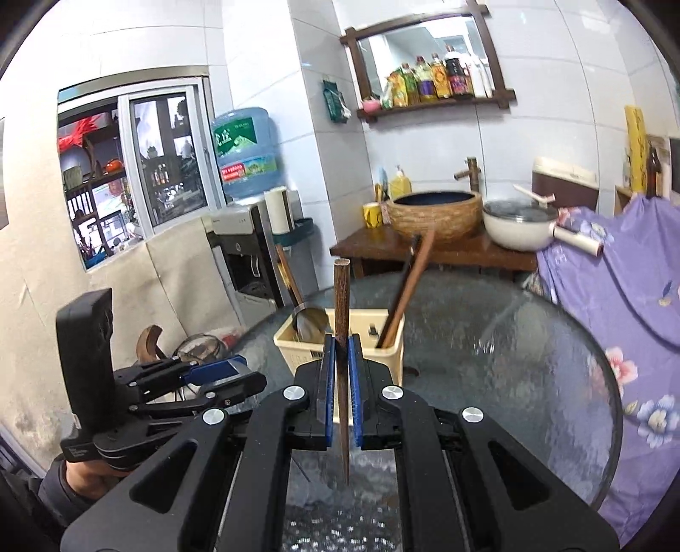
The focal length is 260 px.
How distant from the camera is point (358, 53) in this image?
0.986 meters

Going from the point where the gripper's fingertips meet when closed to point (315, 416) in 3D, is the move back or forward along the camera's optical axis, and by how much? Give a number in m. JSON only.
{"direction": "back", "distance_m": 0.059}

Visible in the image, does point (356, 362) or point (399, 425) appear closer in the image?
point (399, 425)

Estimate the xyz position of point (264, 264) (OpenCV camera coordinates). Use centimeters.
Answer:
(-30.3, -3.9, 103.2)

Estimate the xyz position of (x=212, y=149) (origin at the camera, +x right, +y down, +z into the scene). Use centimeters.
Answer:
(-63.3, -62.5, 109.1)

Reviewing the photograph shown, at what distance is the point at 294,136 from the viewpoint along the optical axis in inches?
39.33

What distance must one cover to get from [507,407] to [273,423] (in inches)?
14.51

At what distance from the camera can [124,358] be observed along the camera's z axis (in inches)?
31.36

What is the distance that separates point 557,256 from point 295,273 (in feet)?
3.412

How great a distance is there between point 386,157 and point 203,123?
94.9cm

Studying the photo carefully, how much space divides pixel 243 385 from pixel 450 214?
81.3cm

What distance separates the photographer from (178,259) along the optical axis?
1012 mm

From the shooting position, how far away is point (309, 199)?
3.652ft

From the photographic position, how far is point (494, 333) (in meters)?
0.427

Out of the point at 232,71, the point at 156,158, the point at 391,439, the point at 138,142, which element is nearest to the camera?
the point at 391,439

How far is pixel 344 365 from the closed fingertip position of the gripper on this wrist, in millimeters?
13

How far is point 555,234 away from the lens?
0.581 m

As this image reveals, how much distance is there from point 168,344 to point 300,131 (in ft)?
3.610

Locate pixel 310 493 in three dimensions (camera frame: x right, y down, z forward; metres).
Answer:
(-0.036, 0.268, 0.236)

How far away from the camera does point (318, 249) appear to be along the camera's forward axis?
121.0cm

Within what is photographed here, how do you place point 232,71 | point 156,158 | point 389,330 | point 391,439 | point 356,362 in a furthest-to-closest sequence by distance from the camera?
point 232,71 → point 156,158 → point 389,330 → point 356,362 → point 391,439

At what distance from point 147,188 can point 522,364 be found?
4.549 ft

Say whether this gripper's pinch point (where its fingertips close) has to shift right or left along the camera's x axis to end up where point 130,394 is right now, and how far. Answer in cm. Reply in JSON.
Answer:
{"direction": "left", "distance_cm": 15.7}

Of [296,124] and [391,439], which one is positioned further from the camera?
[296,124]

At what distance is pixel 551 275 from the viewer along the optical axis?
59.4 cm

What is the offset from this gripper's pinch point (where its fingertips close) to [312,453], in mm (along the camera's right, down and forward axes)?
(-38, 206, 165)

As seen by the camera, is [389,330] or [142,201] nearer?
[389,330]
